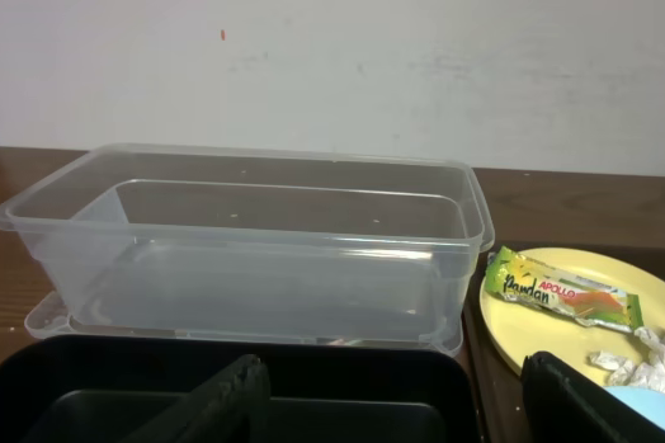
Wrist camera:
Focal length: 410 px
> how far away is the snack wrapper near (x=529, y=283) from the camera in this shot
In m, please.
0.360m from the camera.
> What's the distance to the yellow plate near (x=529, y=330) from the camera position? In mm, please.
333mm.
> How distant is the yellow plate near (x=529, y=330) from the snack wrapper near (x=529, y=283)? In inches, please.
It comes to 1.8in.
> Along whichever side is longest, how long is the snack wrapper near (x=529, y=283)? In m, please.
I'd say 0.134m.
